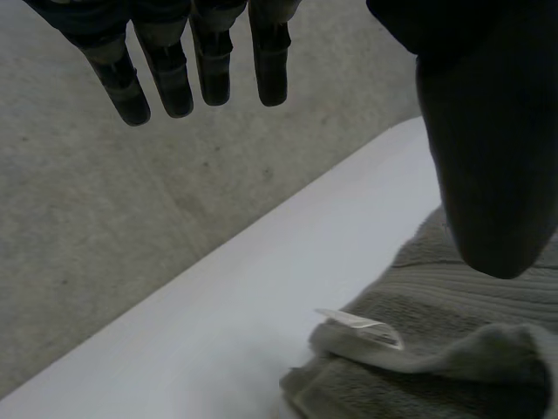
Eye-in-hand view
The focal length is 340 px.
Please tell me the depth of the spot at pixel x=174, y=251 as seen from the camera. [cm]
Roughly 63.8 cm
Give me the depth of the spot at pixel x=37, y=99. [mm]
Roughly 524 mm
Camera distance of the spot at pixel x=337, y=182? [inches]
Roughly 29.4 in
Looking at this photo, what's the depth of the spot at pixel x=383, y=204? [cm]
Roughly 60.6 cm
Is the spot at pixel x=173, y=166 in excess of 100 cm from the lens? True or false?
False
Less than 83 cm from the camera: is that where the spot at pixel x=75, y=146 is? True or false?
True
